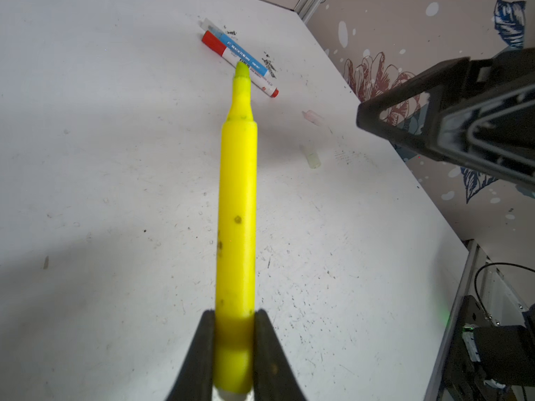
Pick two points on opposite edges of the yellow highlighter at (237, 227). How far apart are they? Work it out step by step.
True span: about 1.4 cm
Opposite edges: (217, 227), (255, 228)
Span in pixels = sqrt((255 - 217)^2 + (228 - 227)^2) = 38 px
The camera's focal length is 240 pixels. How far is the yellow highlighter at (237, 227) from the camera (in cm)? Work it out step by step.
Depth = focal length * true span / span in pixels = 240 * 1.4 / 38 = 8.8 cm
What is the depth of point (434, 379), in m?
0.290
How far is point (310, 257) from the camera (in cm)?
28.1
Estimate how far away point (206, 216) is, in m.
0.239
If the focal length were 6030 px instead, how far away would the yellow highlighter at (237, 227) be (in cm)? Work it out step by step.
Depth = focal length * true span / span in pixels = 6030 * 1.4 / 38 = 222.2 cm
